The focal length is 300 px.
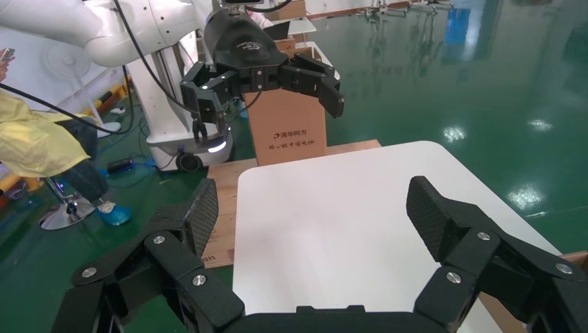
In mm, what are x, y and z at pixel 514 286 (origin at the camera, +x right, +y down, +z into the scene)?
(68, 36, 93)

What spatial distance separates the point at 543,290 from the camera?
0.086m

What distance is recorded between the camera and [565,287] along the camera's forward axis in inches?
3.16

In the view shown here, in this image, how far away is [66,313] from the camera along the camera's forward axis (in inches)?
2.89

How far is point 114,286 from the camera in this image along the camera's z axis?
8.8 centimetres

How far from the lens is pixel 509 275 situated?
0.093m

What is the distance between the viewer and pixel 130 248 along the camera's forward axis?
0.097m

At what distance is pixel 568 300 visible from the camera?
0.254 ft

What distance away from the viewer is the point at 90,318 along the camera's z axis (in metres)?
0.073

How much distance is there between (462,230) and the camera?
107 millimetres
